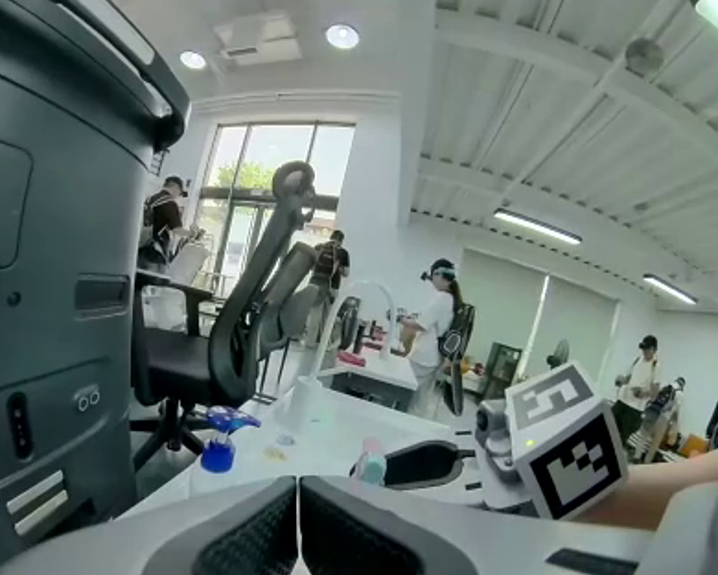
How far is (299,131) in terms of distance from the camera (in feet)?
18.581

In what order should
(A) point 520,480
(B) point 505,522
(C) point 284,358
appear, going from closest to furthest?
(B) point 505,522
(A) point 520,480
(C) point 284,358

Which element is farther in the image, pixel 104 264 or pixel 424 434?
pixel 104 264

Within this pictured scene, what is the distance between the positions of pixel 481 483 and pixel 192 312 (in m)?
1.243

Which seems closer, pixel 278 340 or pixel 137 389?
pixel 137 389

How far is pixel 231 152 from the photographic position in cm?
577.6

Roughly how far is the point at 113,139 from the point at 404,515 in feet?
1.516

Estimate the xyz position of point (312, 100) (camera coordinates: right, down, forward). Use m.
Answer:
(-0.748, -3.681, 5.056)

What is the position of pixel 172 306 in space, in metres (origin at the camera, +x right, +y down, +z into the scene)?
(-1.000, 0.073, 1.281)

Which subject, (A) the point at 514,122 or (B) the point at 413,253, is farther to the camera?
(B) the point at 413,253

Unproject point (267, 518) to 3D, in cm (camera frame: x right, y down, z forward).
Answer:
(-2.5, 7.0, 6.3)

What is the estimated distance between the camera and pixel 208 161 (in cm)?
570.9

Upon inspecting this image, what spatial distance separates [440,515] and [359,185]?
5612 mm

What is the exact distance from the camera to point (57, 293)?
0.207m

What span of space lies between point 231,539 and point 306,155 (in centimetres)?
632.2

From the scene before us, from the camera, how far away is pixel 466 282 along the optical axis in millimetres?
5107

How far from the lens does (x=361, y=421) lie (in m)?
0.676

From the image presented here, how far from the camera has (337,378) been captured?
130.4cm

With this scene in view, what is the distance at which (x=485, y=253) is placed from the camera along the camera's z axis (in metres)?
5.090

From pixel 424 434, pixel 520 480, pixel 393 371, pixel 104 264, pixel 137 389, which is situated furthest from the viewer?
pixel 393 371

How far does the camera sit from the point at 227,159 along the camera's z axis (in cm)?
577.0

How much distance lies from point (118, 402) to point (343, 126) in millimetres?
6286

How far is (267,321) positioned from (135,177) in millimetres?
1235
